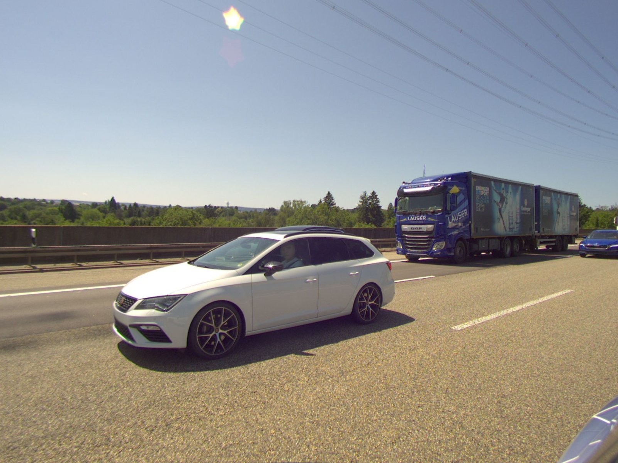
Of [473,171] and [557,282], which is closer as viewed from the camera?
[557,282]

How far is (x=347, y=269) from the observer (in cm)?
579

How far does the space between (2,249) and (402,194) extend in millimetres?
14937

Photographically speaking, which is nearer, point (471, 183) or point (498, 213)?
point (471, 183)

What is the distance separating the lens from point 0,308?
673 cm

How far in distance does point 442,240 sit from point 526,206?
8442mm

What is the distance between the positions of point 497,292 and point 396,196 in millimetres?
9073

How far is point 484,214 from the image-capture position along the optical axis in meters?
17.8

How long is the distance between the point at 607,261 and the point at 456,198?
8.28m

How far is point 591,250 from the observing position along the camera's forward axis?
67.1 feet

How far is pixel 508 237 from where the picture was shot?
19750 mm

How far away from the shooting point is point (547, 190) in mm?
23444

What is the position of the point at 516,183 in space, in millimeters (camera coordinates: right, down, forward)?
(10893, -2402, 20402)

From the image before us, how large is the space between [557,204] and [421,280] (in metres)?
18.4

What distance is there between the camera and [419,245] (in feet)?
54.2

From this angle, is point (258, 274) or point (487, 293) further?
point (487, 293)

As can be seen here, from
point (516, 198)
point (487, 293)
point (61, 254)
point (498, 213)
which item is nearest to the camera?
point (487, 293)

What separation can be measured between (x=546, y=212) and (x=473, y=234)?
9.22 m

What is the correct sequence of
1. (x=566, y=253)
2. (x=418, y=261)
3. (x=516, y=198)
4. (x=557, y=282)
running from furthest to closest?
(x=566, y=253)
(x=516, y=198)
(x=418, y=261)
(x=557, y=282)

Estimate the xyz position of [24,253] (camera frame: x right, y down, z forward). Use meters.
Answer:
(-9.16, 0.68, 12.09)

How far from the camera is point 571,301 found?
8.04 metres

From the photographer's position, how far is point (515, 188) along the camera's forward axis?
795 inches

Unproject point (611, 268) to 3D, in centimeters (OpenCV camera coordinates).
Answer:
(1119, 133, 1456)
